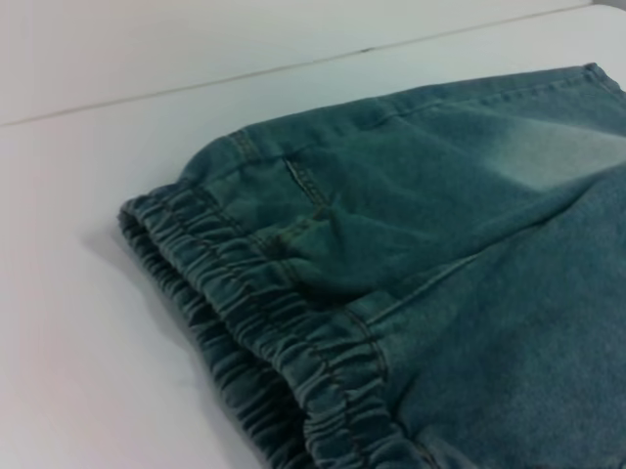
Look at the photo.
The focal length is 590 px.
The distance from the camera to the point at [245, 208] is 324 mm.
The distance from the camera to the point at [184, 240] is 292 mm.
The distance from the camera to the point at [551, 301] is 309 mm.
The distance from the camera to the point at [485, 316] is 294 mm.
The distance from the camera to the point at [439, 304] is 293 mm.
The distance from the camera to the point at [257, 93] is 459 mm.
